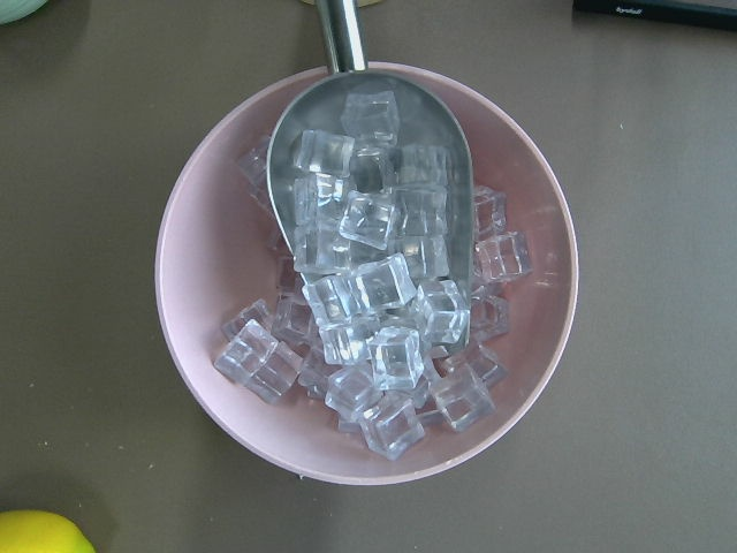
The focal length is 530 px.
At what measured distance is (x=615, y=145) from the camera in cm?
34.4

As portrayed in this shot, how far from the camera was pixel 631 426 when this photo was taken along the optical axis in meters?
0.333

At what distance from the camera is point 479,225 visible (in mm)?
296

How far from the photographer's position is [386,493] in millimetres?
338

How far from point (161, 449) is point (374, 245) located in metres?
0.208

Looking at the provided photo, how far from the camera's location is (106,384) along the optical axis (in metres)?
0.352

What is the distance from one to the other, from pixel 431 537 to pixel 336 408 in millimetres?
126

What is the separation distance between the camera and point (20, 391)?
35.4cm

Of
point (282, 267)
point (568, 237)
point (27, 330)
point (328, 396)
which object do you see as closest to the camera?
point (568, 237)

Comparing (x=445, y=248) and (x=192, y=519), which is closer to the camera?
(x=445, y=248)

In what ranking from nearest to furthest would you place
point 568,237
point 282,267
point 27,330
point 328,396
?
point 568,237 → point 328,396 → point 282,267 → point 27,330

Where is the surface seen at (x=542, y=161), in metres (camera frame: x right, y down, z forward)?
(0.081, -0.053, 0.249)

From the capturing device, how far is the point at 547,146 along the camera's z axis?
34.6 cm

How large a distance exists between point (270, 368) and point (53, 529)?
6.75 inches

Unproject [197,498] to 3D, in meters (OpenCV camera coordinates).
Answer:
(-0.112, 0.145, 0.344)

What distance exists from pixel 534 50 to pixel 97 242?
0.319 meters

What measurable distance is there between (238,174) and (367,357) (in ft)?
0.399

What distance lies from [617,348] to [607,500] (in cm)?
9.5

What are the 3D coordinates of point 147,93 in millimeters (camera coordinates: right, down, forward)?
(-152, -124, 364)

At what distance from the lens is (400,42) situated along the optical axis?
35.7cm

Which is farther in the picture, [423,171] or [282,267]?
[282,267]

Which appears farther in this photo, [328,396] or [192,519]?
[192,519]

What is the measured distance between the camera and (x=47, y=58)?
0.369m
